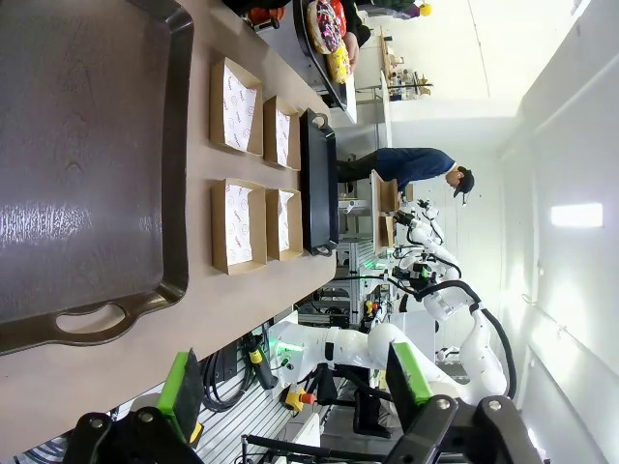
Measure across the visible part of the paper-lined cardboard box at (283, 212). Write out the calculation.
Actual size ≈ 15.3 cm
Edge pixels: (283, 188), (285, 259)
Apparent size = sqrt((285 - 283)^2 + (259 - 188)^2) = 71 px
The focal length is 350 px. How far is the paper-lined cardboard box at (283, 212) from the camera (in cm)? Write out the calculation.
Depth = focal length * actual size / apparent size = 350 * 15.3 / 71 = 75.4 cm
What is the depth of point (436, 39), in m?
3.863
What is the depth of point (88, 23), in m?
0.263
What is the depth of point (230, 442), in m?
0.772
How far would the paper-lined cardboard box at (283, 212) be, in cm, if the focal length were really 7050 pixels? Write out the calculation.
Depth = focal length * actual size / apparent size = 7050 * 15.3 / 71 = 1519.2 cm
